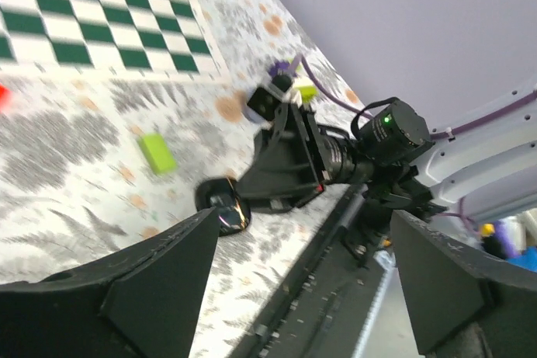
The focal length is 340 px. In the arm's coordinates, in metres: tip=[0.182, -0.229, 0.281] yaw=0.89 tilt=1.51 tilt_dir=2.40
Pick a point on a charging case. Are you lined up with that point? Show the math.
Charging case: pixel (216, 195)
Spot straight below the gripper: (134, 319)
Gap right in the picture ≈ 0.005 m
Gap up in the picture ≈ 0.075 m
Picture right, in the arm's axes = (cos(yaw), sin(yaw)) = (cos(0.89), sin(0.89)) = (0.629, 0.777)
Picture up, in the arm's axes = (-sin(yaw), cos(yaw)) = (-0.777, 0.629)
Move = gap right * picture right + gap up * picture up = 0.005 * (0.629, 0.777) + 0.075 * (-0.777, 0.629) = (-0.055, 0.051) m
Target = tip + move = (0.182, -0.229) + (-0.055, 0.051) = (0.127, -0.178) m
Distance to move = sqrt((-0.055)^2 + 0.051^2) = 0.075 m
Lined up (within 0.02 m)? 0.075 >= 0.02, so no
